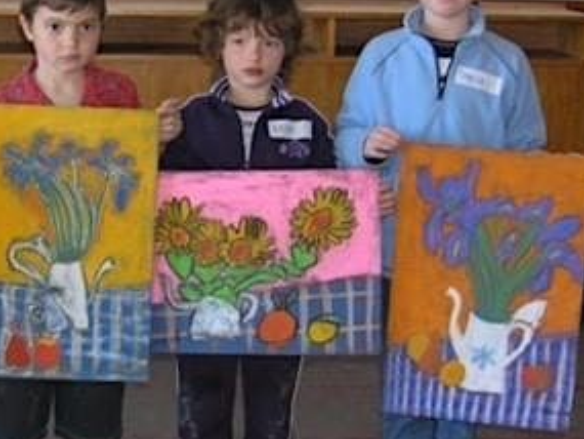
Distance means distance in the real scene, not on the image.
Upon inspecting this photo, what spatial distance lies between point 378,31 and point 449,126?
266 centimetres

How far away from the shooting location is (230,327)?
3.31m

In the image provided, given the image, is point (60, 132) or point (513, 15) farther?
point (513, 15)

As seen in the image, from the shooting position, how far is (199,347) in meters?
3.31

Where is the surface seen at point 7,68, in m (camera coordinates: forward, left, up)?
(5.54, 0.84, 0.45)

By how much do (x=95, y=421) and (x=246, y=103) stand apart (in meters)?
0.64

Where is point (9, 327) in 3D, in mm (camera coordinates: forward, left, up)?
(3248, 489, -186)

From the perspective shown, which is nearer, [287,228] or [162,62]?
[287,228]

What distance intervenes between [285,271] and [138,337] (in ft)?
0.94

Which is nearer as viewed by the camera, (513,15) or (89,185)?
(89,185)

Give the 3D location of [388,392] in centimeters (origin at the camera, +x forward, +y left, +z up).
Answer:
(340, -17, -31)

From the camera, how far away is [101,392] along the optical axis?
11.1 ft

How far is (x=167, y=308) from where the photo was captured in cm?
330

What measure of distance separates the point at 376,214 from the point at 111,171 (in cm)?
47

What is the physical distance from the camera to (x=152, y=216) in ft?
10.7

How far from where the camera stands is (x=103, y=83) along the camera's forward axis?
131 inches

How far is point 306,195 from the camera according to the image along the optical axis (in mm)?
3314

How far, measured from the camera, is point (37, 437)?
3.39 meters

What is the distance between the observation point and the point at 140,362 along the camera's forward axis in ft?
10.7

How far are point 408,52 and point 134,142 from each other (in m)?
0.54

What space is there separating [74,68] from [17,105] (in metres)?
0.14
